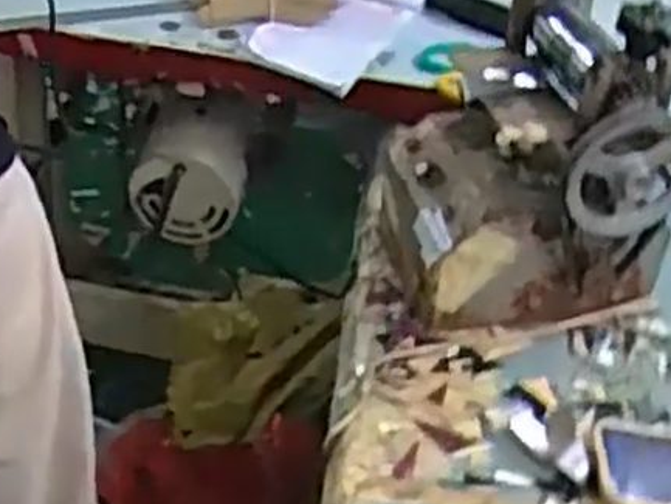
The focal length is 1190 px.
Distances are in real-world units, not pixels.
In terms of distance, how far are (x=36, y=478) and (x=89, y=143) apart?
142.5 cm

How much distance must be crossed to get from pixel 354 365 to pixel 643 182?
0.876 ft

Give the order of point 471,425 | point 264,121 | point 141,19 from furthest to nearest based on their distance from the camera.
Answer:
point 264,121
point 141,19
point 471,425

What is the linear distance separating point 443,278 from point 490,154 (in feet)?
0.354

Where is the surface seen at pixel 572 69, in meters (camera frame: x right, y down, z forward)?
(0.182, -0.142, 0.943)

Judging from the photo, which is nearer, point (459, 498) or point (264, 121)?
point (459, 498)

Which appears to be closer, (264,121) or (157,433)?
(264,121)

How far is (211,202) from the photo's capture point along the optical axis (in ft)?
4.325

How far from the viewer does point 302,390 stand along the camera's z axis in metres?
1.534

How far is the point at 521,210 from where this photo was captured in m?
0.968

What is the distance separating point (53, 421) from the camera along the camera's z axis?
988 mm

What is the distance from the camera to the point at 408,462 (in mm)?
915

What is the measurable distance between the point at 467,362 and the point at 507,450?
8.7 centimetres

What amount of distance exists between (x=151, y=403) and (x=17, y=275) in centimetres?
94.5

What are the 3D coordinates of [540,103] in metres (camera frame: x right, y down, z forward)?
(0.157, -0.116, 0.943)

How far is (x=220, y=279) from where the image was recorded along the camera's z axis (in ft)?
6.488

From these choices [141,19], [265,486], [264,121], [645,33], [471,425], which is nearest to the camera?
[645,33]

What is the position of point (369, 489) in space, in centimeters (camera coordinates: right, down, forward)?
(2.4, 17.2, 88.9)

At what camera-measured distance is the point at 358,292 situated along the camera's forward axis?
3.503ft

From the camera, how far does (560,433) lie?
0.932 meters

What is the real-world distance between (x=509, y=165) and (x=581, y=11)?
0.134m

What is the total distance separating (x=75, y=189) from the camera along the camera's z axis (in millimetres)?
2255

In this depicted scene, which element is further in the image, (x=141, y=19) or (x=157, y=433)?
(x=157, y=433)
